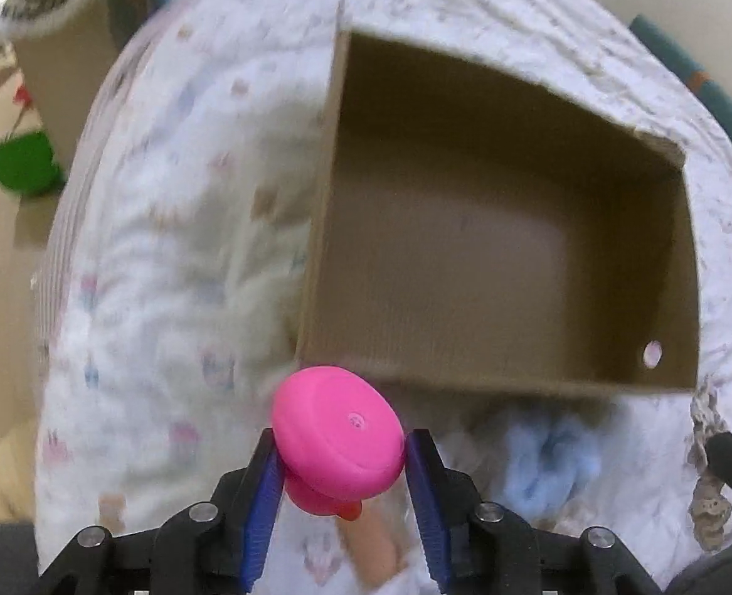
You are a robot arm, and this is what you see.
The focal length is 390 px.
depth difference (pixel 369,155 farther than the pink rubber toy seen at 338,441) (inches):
7.1
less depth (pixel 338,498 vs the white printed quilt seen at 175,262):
pixel 338,498
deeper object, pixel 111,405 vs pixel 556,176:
pixel 556,176
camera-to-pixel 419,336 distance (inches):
10.4
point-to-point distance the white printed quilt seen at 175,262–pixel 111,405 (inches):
4.3
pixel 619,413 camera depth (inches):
10.4
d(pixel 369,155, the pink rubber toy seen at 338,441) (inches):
9.1
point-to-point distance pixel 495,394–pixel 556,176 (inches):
7.8
